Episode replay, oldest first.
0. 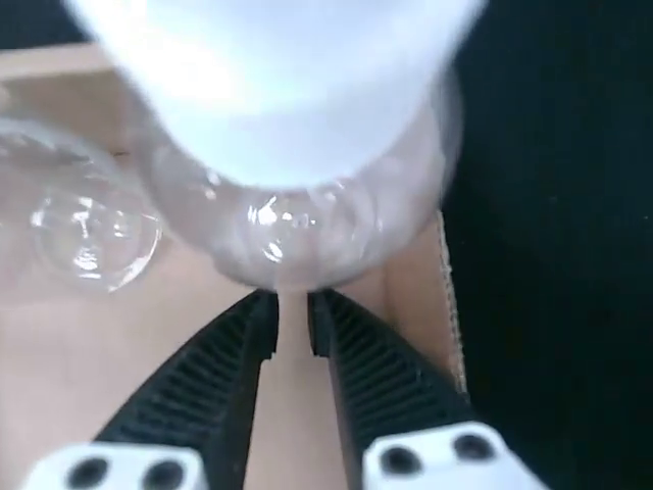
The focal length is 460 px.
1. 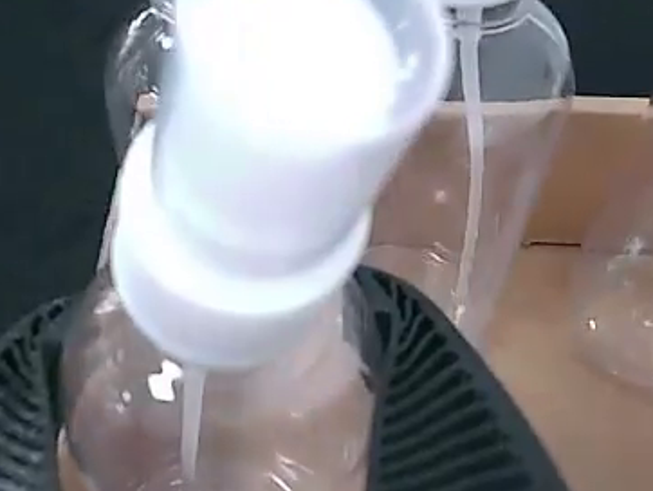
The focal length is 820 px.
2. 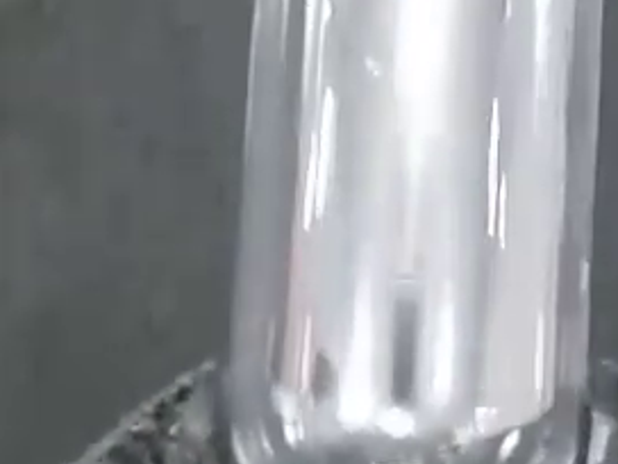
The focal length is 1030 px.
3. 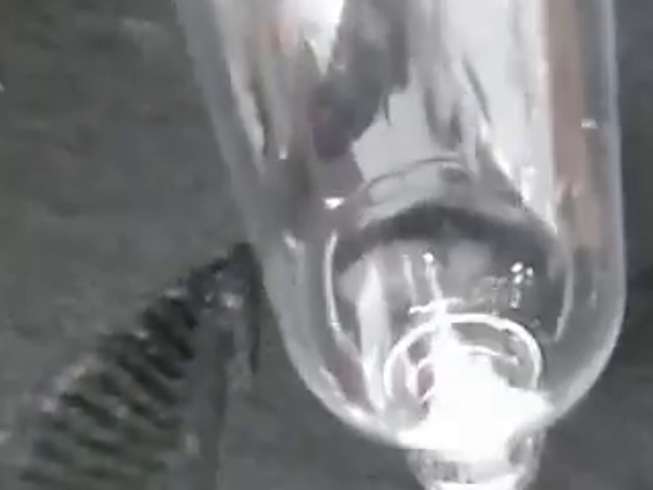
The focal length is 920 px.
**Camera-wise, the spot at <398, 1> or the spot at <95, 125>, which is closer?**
the spot at <398, 1>

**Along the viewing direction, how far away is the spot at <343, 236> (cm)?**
Roughly 11.8 centimeters.

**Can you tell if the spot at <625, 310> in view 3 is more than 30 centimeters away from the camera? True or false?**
false

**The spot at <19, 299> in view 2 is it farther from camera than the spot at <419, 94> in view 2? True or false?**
true

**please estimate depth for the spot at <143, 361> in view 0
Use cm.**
The spot at <143, 361> in view 0 sits about 14.6 centimeters away.

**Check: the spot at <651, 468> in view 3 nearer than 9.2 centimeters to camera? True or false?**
false

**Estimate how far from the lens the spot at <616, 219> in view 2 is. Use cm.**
About 15.2 centimeters.

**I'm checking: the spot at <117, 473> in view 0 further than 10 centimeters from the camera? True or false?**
false

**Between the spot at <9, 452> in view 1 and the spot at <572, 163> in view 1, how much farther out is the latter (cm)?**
11.2 centimeters farther.

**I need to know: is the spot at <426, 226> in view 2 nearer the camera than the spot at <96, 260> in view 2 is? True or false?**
true

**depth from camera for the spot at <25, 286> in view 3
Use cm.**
Roughly 14.3 centimeters from the viewpoint.

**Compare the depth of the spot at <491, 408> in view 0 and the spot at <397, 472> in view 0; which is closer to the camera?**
The spot at <397, 472> in view 0 is nearer the lens.

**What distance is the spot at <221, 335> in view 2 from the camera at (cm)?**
About 15.4 centimeters from the camera.

